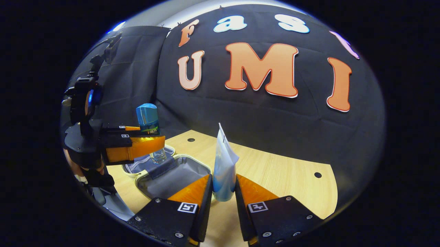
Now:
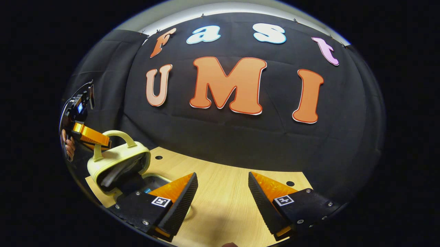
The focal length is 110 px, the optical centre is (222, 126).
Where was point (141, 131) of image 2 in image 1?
[174, 114]
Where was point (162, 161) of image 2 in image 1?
[194, 144]
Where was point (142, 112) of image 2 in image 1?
[175, 96]
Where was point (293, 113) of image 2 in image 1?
[327, 99]
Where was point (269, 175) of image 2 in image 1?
[299, 164]
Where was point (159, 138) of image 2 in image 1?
[192, 120]
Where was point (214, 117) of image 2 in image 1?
[250, 98]
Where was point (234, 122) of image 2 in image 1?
[270, 104]
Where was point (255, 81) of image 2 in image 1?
[289, 65]
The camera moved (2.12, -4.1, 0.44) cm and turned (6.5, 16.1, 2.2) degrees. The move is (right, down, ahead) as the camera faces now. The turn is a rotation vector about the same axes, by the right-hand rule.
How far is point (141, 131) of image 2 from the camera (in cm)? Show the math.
Same point in image 1: (174, 114)
Lens distortion: too large to triangulate
Depth by eye ≈ 72.6 cm
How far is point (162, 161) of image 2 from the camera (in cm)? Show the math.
Same point in image 1: (194, 144)
Lens distortion: too large to triangulate
Depth by eye ≈ 59.3 cm
